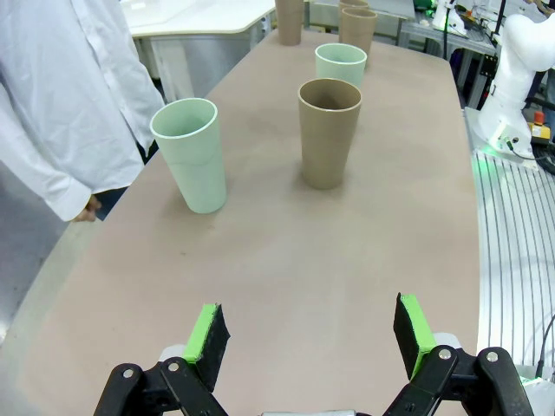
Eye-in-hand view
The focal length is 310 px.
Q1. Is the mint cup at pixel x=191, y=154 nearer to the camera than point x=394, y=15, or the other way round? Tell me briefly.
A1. I'd say the mint cup at pixel x=191, y=154.

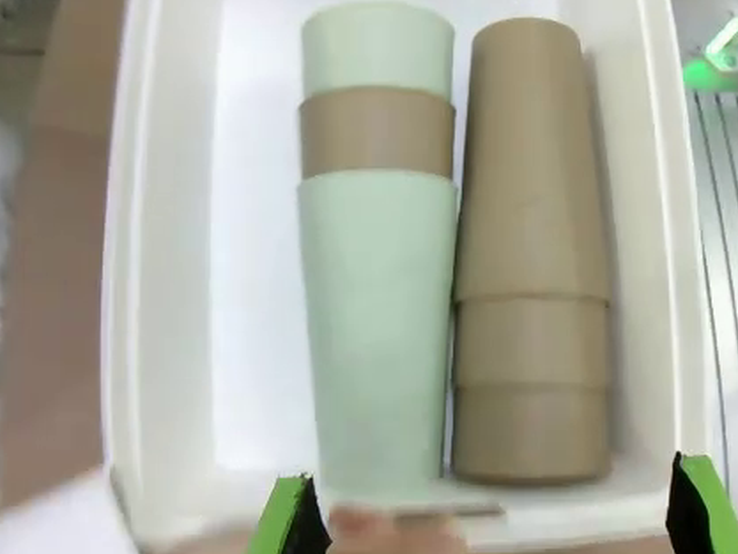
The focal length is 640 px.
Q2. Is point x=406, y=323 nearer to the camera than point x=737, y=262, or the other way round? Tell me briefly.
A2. I'd say point x=406, y=323.

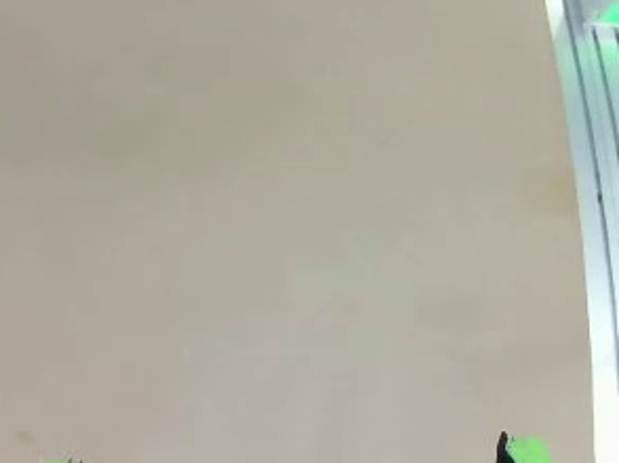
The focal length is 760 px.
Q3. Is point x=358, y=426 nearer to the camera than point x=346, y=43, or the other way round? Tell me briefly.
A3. I'd say point x=358, y=426.

